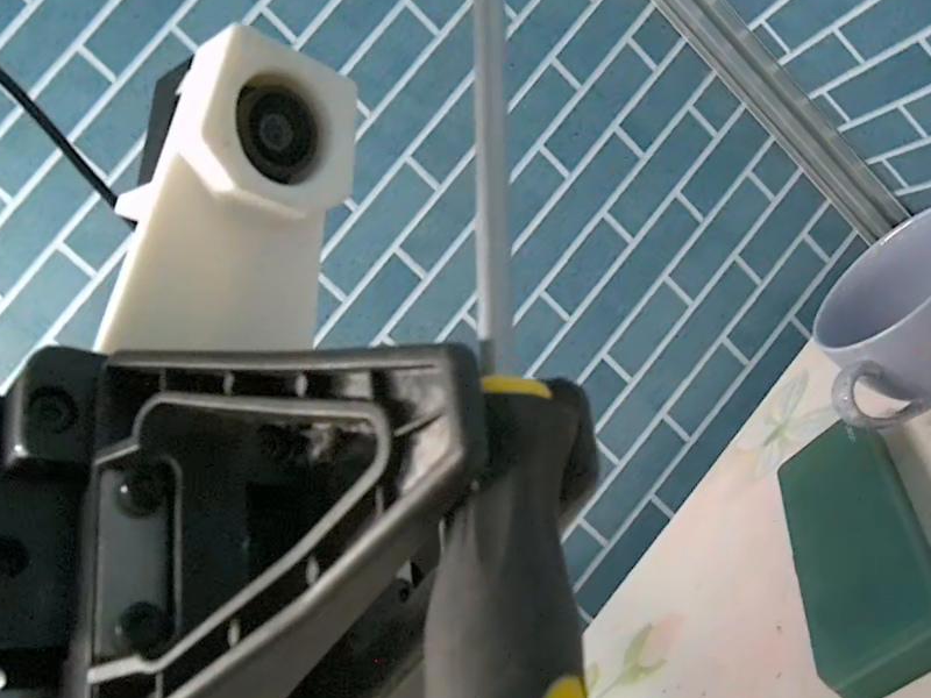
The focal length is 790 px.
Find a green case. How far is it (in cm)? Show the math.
Location: (883, 618)
Endpoints: (801, 588), (923, 533)
Span in pixels = sqrt((923 - 801)^2 + (588 - 533)^2) = 134 px
Real span ≈ 7.1 cm
Depth = focal length * real span / span in pixels = 790 * 7.1 / 134 = 41.9 cm
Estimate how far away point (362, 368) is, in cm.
10.7
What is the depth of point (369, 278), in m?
0.70
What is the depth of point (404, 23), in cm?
69.0
